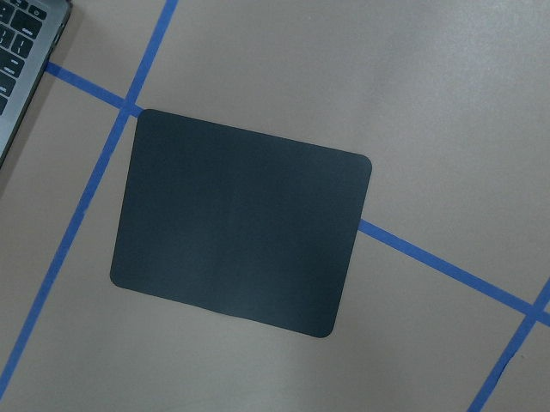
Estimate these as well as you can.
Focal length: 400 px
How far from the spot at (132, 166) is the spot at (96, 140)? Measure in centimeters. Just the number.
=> 4.2
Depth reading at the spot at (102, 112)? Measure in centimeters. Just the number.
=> 35.8
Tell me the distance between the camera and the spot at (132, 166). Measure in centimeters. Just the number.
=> 35.9
